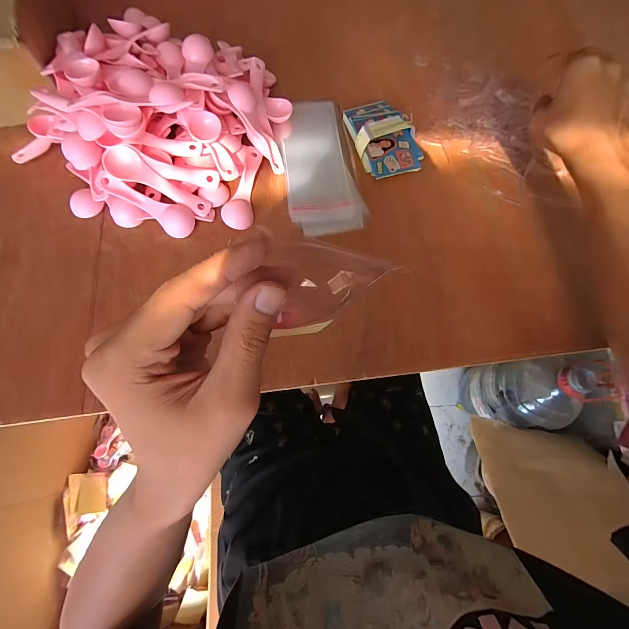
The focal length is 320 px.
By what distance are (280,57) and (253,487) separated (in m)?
0.644

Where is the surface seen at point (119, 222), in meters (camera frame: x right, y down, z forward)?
(-0.222, -0.104, 0.361)

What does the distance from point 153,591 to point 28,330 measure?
0.877ft

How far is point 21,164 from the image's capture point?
377 millimetres

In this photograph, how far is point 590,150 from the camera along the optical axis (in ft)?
0.942

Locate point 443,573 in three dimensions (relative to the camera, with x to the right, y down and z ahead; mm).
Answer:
(108, 217, 265)

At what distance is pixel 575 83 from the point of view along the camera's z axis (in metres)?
0.307

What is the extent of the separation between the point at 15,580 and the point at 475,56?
4.299 feet

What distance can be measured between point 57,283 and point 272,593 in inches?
14.98

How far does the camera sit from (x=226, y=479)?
0.515m

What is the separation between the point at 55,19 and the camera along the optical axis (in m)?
0.417

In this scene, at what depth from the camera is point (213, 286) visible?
4.87 inches

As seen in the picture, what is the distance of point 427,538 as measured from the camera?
30.3 centimetres

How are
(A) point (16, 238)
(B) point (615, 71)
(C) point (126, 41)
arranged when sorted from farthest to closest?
1. (C) point (126, 41)
2. (A) point (16, 238)
3. (B) point (615, 71)

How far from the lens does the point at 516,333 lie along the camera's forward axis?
1.089 ft

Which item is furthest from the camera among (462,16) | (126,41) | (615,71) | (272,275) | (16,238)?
(462,16)

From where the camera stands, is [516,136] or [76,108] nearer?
[76,108]

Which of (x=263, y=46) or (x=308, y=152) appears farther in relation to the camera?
(x=263, y=46)

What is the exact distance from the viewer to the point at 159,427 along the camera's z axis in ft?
0.425

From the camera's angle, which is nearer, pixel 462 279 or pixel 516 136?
pixel 462 279

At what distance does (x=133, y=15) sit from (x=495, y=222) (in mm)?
606

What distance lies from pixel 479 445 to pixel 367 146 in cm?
85.8

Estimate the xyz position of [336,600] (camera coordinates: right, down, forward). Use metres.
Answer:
(0.019, 0.249, 0.277)
